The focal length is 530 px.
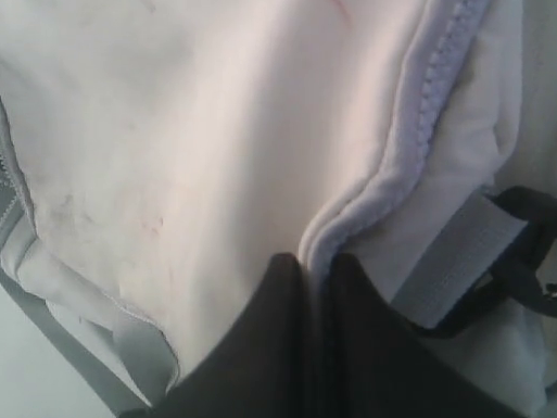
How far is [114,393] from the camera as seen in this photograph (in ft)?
1.395

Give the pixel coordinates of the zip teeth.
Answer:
(454, 39)

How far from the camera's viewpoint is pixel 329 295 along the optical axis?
0.101 meters

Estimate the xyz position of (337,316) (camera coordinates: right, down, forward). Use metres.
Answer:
(0.010, 0.018, 0.094)

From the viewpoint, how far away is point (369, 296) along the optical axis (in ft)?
0.309

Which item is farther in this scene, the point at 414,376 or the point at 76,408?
the point at 76,408

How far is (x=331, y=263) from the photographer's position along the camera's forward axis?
0.110 metres

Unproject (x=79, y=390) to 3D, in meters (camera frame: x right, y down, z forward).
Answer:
(-0.159, 0.145, 0.454)

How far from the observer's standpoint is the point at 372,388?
0.071 metres

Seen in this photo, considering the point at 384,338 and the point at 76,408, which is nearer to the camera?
the point at 384,338

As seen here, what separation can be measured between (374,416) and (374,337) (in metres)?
0.020

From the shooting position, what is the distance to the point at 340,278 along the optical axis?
103 millimetres

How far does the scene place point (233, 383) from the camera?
0.074 m

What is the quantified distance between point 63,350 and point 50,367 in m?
0.027

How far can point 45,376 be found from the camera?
1.601 ft

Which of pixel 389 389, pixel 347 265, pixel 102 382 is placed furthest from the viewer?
pixel 102 382

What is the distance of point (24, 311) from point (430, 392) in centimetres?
51.2
